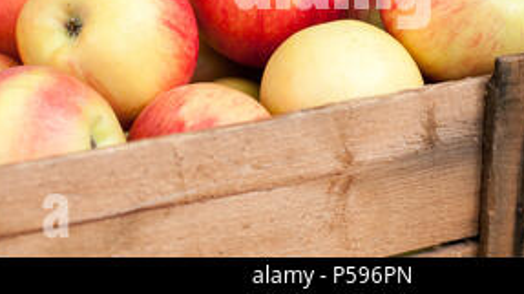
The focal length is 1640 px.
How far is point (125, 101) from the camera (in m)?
0.755
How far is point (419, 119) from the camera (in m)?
0.715
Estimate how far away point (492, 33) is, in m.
0.760
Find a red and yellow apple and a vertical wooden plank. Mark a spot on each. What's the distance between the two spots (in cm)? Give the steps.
Red and yellow apple: pixel (112, 30), depth ≈ 74.6 cm
Vertical wooden plank: pixel (508, 156), depth ≈ 73.1 cm
Difference in the image plane ≈ 18.7 cm
Depth difference = 74.6 - 73.1 = 1.5 cm
Straight-line distance = √(difference in the image plane² + depth difference²) = √(18.7² + 1.5²) = 18.8 cm
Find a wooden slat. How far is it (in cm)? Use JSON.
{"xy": [265, 185], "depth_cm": 68.9}
